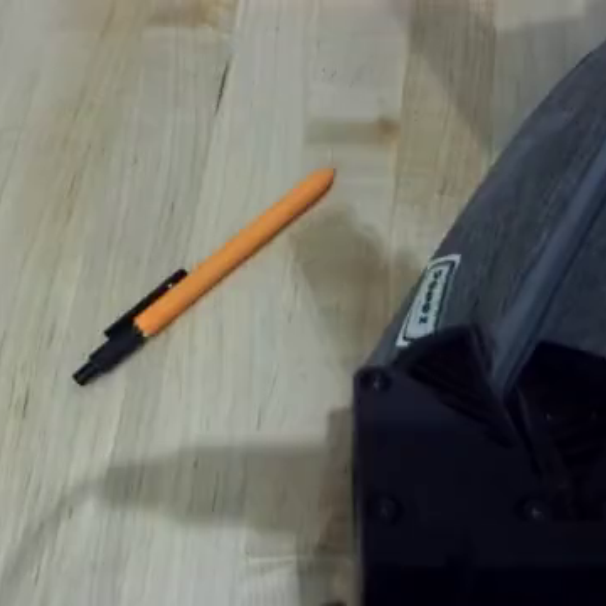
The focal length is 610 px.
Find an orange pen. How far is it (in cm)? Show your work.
Pixel: (184, 288)
Edges: (74, 379), (329, 169)
Size in the image = sqrt((329 - 74)^2 + (379 - 169)^2) = 330 px
Physical size ≈ 14.5 cm
Depth = focal length * physical size / size in the image = 610 * 14.5 / 330 = 26.8 cm
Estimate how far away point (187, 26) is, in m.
0.320
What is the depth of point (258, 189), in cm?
29.1
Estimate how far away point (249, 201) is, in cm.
28.9
